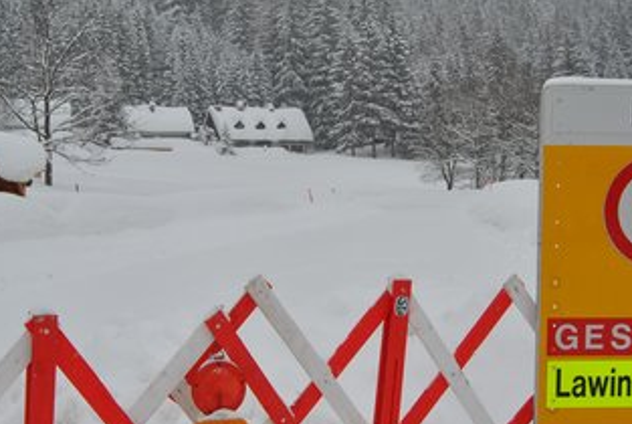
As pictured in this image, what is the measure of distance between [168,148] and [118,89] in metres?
6.37

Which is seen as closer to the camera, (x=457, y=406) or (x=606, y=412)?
(x=606, y=412)

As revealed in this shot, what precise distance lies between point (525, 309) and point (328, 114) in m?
71.8

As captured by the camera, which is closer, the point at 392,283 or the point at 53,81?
the point at 392,283

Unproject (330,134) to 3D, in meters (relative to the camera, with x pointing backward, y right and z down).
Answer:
(-74.27, 1.24, -6.82)

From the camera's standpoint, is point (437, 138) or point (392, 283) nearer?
point (392, 283)

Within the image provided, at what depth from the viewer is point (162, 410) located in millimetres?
5203

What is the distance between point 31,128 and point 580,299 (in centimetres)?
3190

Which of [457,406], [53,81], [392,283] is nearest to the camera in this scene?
[392,283]

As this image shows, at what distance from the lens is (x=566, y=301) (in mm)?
3901

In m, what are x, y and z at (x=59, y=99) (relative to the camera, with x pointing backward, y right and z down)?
(-35.31, -10.76, -4.68)

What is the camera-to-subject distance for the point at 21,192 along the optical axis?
2158 cm

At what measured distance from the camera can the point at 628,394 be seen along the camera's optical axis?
3935mm

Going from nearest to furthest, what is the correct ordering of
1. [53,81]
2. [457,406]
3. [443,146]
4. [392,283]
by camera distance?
1. [392,283]
2. [457,406]
3. [53,81]
4. [443,146]

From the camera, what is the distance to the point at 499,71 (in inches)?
2685

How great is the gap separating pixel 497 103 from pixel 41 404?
56731 millimetres

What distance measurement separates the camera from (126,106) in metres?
77.1

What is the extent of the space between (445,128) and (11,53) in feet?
129

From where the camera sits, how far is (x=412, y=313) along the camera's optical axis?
381 centimetres

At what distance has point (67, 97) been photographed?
35.0 meters

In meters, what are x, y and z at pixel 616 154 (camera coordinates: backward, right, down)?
(-3.92, 1.40, -0.27)

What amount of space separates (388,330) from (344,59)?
7103 cm

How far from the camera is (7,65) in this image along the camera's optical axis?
215 feet
